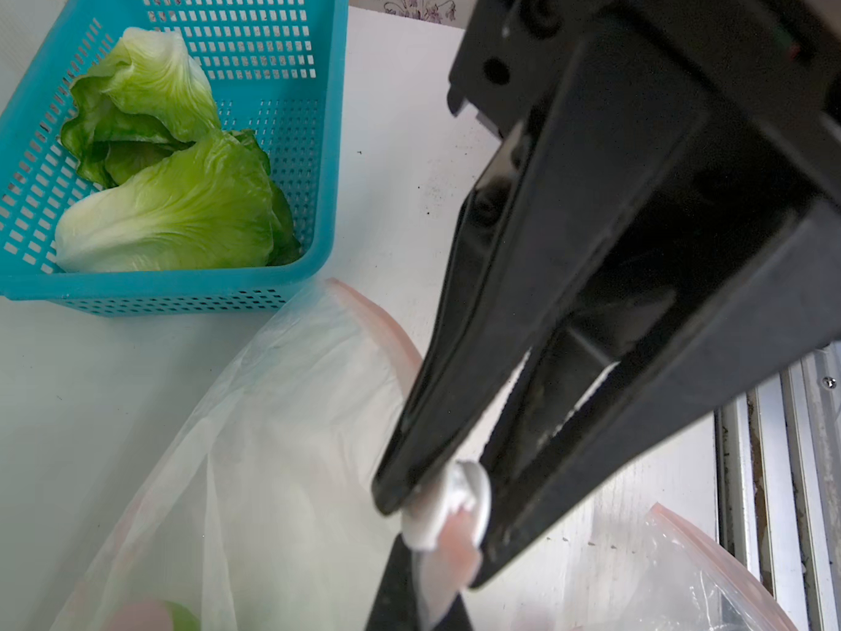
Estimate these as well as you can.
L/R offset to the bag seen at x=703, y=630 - 18.6 centimeters to the right
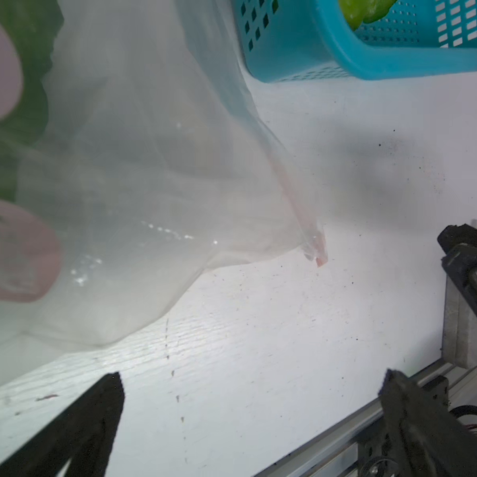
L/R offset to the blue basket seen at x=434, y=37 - 22.5 centimeters to the right
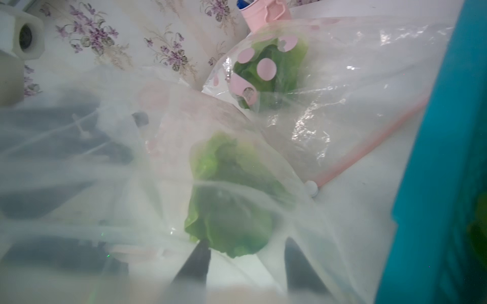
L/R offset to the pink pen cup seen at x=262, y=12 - 3.1 centimeters to the right
